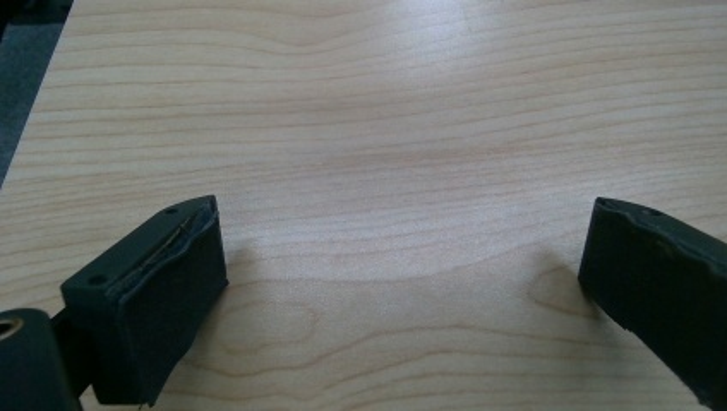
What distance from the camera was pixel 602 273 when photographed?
0.079 metres

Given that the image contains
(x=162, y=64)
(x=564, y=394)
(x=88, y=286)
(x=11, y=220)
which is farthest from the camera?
(x=162, y=64)

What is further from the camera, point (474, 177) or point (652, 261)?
point (474, 177)

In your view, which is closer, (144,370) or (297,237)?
(144,370)

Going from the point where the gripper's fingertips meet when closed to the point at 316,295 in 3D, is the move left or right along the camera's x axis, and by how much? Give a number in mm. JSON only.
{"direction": "left", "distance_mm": 22}

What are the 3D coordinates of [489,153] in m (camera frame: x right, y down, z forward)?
(0.038, -0.016, 0.113)

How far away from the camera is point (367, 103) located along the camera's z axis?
12.1 centimetres

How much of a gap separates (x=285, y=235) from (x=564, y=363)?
0.077 meters

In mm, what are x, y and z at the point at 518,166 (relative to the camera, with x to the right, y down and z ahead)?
(46, -12, 111)

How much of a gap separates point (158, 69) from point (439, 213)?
0.108m

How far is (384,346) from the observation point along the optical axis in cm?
9.0

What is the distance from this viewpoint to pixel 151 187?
110 mm

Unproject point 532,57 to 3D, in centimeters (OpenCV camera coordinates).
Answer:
(5.9, -5.2, 12.9)

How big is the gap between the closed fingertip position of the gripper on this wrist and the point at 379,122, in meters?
0.029

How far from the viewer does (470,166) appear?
0.364ft

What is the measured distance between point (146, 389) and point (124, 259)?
2.3cm

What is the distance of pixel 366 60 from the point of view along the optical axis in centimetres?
12.9

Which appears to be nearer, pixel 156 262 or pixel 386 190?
pixel 156 262

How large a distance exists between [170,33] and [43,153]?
5.9cm

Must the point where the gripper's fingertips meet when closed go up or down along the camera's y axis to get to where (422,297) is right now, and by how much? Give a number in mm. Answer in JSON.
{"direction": "down", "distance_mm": 21}

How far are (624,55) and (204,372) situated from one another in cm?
16.4

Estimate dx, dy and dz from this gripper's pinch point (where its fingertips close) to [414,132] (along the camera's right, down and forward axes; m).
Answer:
(0.006, -0.025, 0.005)

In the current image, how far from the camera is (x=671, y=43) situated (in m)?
0.131

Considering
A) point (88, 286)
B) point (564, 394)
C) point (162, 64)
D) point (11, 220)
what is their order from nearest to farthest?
point (88, 286) → point (564, 394) → point (11, 220) → point (162, 64)

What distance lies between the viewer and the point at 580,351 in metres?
0.089

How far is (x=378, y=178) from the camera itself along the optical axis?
110mm

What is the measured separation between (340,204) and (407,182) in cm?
2.1
